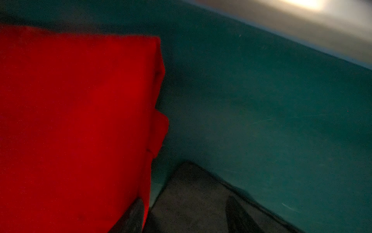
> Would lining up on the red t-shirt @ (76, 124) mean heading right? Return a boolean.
false
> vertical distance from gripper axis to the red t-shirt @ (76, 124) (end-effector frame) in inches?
up by 2.0 inches
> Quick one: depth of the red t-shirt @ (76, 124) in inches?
approximately 3.2 inches
